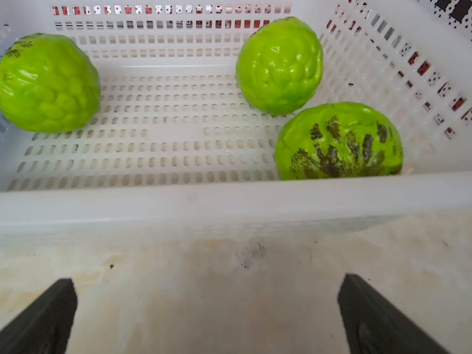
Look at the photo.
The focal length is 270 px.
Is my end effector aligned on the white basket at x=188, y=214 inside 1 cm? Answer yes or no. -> no
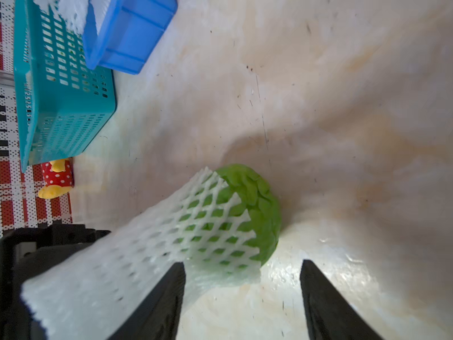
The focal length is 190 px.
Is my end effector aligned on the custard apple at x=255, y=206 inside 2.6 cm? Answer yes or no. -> yes
